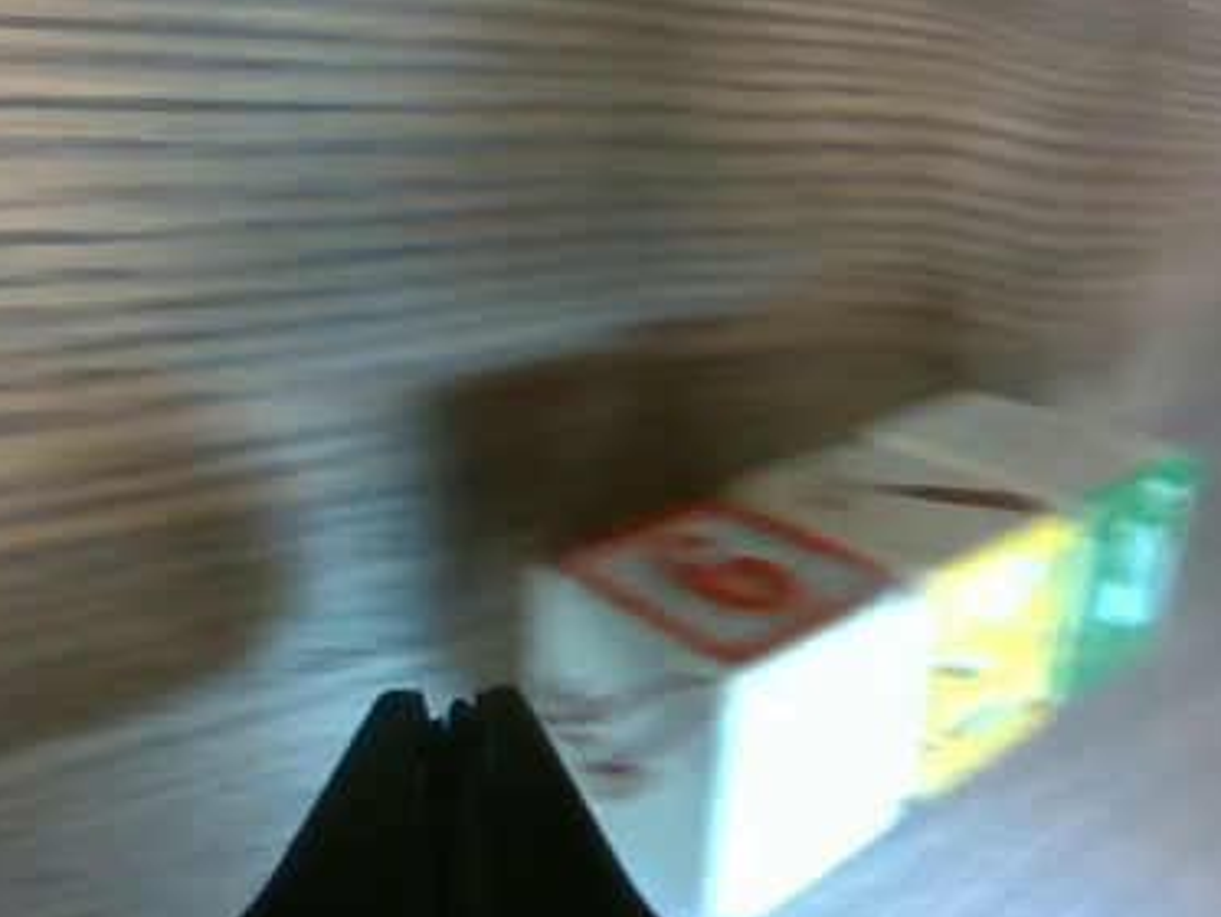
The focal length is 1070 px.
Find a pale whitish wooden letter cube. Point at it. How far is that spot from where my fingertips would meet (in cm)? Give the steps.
Where the fingertips would meet: at (448, 747), depth ≈ 9.5 cm
Pale whitish wooden letter cube: at (728, 643), depth ≈ 10.1 cm
Ahead = object depth − fingertip depth = 10.1 − 9.5 = 0.6 cm
Right of the fingertips ≈ 2.7 cm
Down from the fingertips ≈ -0.8 cm
Straight-line distance = √(ahead² + right² + down²) = √(0.6² + 2.7² + (-0.8)²) = 2.9 cm
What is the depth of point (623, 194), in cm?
11.5
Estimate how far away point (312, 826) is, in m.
0.07
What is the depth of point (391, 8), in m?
0.09
